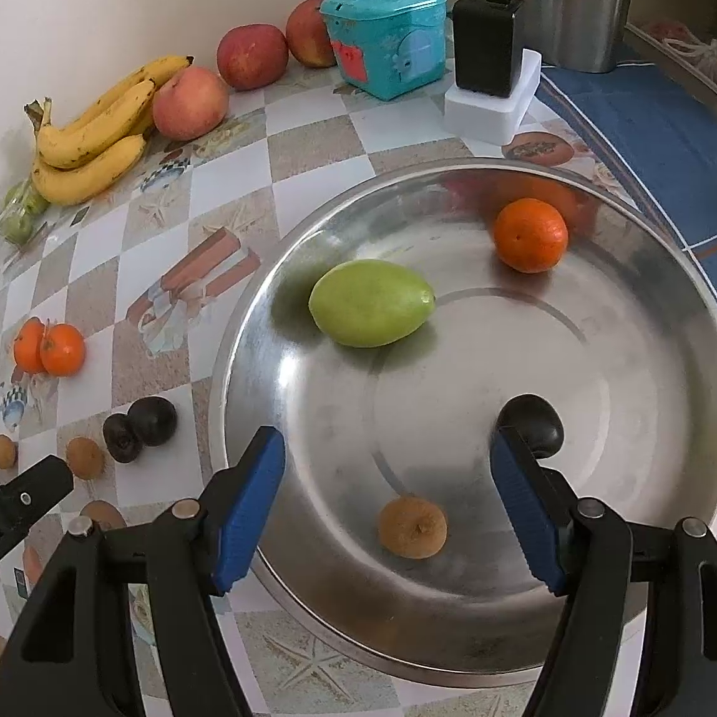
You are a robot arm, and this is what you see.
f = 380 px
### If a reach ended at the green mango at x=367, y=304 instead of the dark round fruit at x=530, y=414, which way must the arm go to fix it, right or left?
Right.

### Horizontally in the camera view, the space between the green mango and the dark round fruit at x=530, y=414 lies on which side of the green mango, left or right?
Right.

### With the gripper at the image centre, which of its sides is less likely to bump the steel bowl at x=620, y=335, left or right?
Left.

